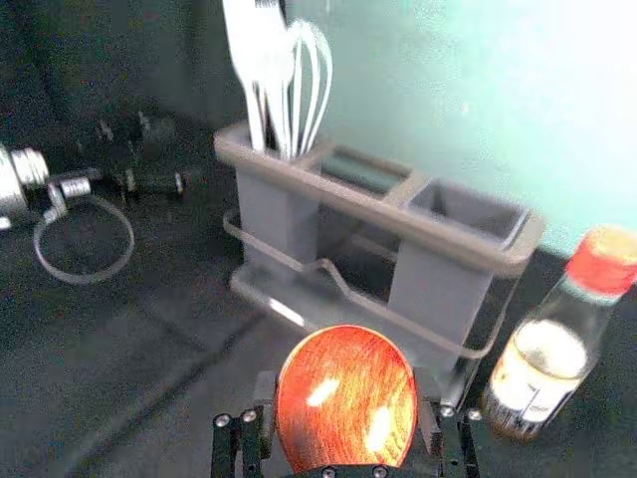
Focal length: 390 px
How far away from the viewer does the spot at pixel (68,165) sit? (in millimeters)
About 351mm
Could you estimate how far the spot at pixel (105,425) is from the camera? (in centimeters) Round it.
About 29cm
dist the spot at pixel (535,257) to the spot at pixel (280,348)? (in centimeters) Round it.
About 32cm
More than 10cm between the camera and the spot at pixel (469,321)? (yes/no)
Yes
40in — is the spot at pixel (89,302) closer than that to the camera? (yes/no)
Yes
